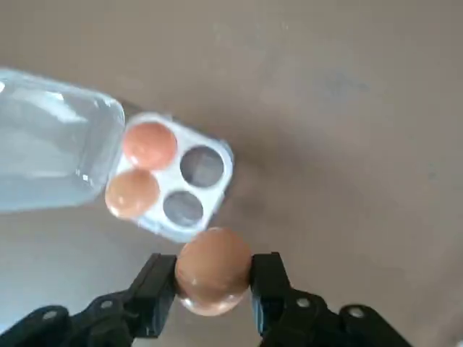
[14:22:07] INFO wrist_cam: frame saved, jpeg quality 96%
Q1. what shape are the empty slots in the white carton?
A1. the empty slots are round.

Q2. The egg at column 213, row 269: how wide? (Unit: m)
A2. 0.033 meters.

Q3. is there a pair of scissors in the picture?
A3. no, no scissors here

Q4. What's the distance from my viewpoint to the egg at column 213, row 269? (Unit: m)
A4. 0.118 meters.

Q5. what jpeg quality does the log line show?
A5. 96%

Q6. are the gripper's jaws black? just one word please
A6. yes

